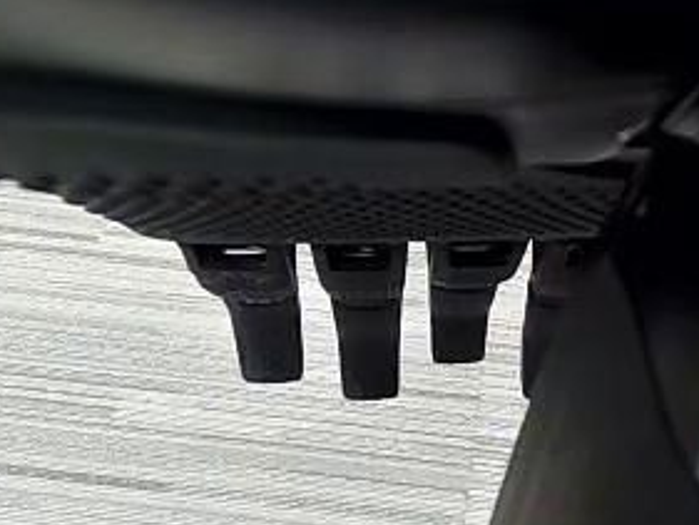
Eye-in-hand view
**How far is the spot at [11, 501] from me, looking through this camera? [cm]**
approximately 66.1 cm

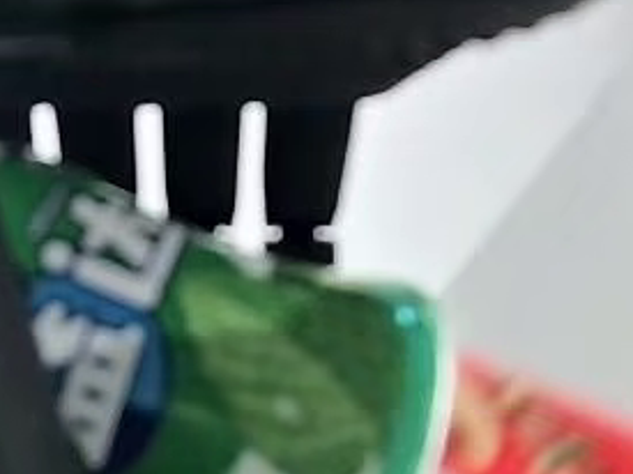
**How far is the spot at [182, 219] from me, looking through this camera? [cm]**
approximately 13.2 cm

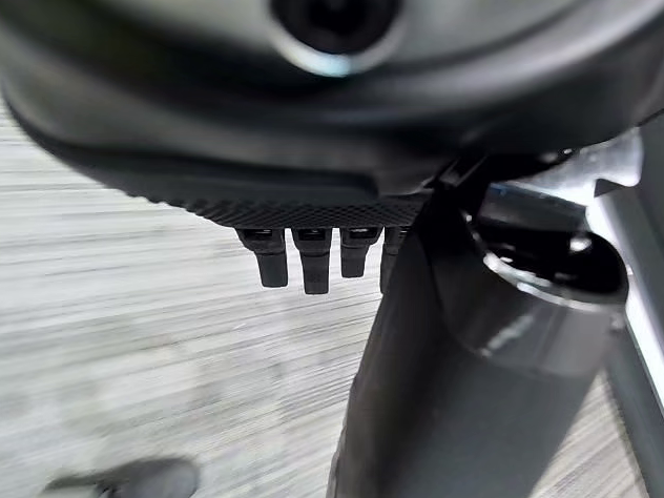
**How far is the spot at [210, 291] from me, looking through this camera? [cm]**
approximately 58.6 cm

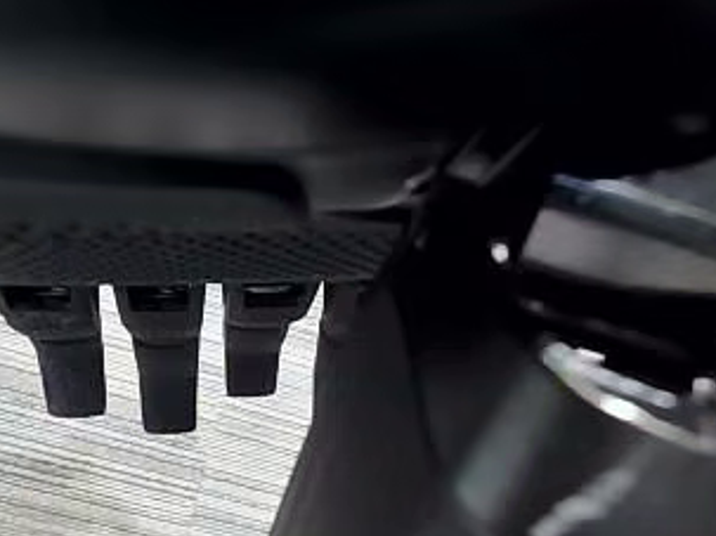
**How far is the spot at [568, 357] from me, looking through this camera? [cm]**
approximately 6.4 cm

